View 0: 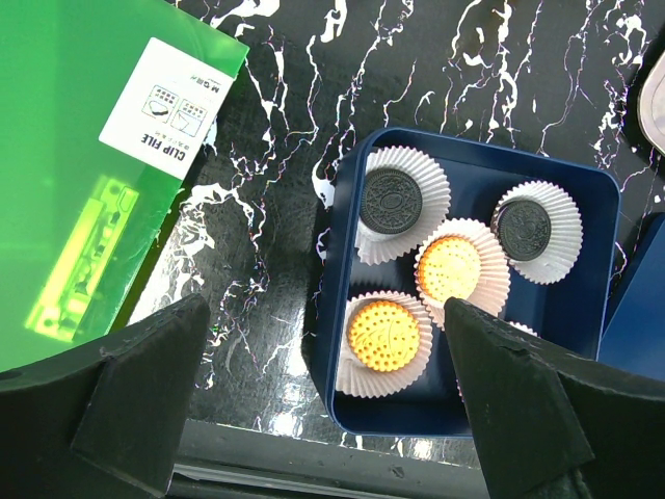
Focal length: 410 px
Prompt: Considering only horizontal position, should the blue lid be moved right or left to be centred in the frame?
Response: left

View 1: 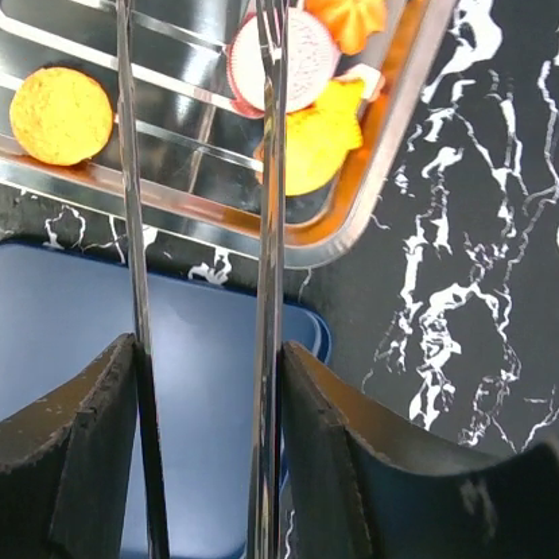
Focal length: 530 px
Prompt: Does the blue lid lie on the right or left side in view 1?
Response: left

